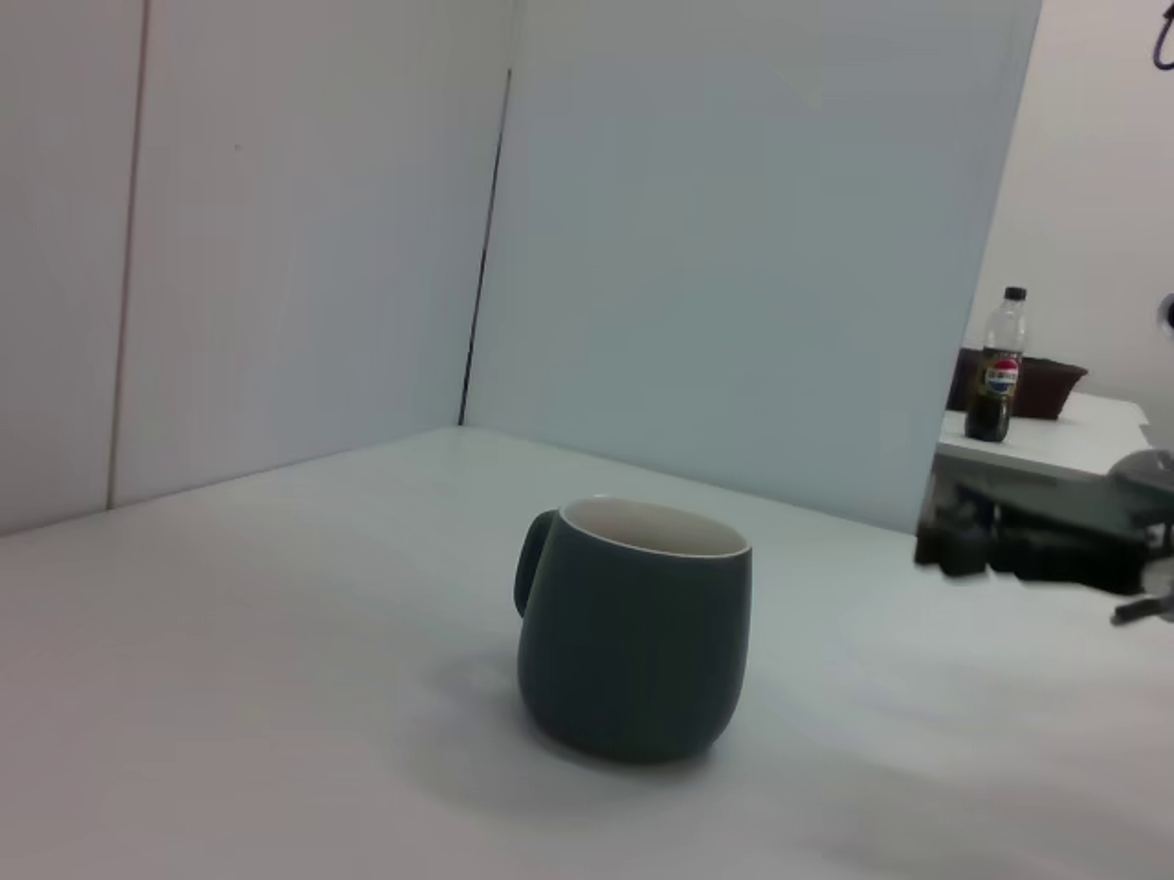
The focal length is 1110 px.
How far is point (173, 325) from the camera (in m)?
0.645
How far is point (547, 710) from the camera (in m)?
0.446
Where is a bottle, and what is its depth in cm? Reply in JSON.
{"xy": [993, 389], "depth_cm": 167.8}
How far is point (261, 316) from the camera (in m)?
0.713
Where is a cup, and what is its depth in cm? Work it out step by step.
Position in the image: (637, 627)
Edges: (521, 619), (747, 644)
Span in pixels = √((747 − 521)² + (644 − 619)²) = 227 px
Actual span ≈ 9.3 cm
Distance from the camera = focal length × actual span ÷ span in pixels = 1110 × 9.3 ÷ 227 = 45.5 cm
